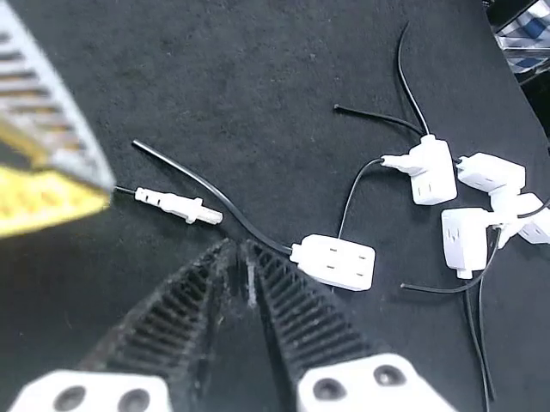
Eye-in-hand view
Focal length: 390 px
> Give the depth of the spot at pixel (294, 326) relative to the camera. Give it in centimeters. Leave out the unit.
9.5
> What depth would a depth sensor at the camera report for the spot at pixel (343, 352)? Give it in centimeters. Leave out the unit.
8.8
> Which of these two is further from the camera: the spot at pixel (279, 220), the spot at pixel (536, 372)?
spot at pixel (536, 372)
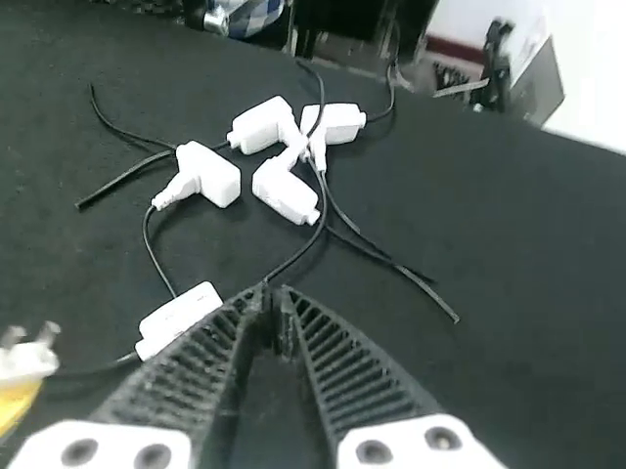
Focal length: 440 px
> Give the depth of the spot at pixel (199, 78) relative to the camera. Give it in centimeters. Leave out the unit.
41.6
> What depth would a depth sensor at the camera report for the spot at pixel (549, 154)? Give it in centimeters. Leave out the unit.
40.9
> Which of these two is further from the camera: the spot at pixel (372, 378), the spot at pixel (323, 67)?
spot at pixel (323, 67)
